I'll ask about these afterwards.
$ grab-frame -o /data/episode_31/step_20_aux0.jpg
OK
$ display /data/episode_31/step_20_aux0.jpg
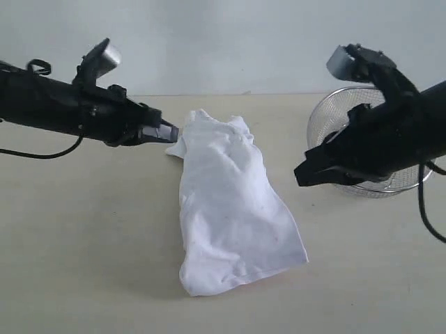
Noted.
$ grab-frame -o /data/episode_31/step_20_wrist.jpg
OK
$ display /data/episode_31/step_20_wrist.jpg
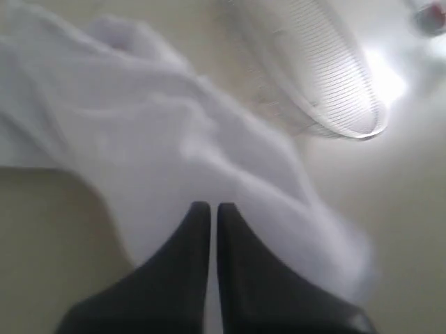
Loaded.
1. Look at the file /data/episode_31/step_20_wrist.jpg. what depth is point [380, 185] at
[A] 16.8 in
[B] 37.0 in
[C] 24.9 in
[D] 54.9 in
A
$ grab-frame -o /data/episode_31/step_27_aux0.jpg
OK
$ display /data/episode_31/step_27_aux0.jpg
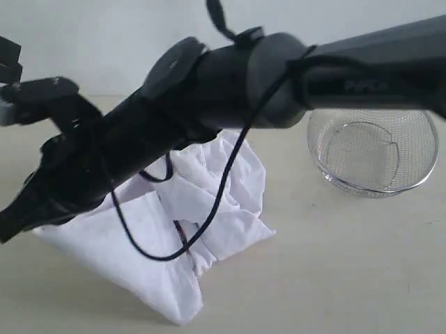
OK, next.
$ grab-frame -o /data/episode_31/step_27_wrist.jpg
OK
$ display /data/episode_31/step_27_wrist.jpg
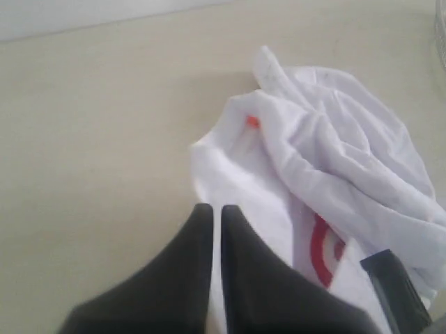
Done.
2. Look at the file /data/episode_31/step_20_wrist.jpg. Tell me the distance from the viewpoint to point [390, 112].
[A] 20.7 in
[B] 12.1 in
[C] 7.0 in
A
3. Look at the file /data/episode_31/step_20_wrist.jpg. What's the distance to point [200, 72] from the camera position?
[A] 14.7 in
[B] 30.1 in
A
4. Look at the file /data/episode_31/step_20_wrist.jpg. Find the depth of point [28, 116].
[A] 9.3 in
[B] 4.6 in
A
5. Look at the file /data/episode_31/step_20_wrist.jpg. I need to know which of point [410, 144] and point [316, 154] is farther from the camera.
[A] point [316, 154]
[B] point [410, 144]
B
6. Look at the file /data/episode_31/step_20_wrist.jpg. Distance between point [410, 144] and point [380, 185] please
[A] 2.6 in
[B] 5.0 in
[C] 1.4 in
B
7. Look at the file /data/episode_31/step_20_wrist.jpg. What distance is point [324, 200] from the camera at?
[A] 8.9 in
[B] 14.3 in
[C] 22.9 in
B
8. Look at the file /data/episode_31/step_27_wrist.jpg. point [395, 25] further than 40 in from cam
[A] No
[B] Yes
A
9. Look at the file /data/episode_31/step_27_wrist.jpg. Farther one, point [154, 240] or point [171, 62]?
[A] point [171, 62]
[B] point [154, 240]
A
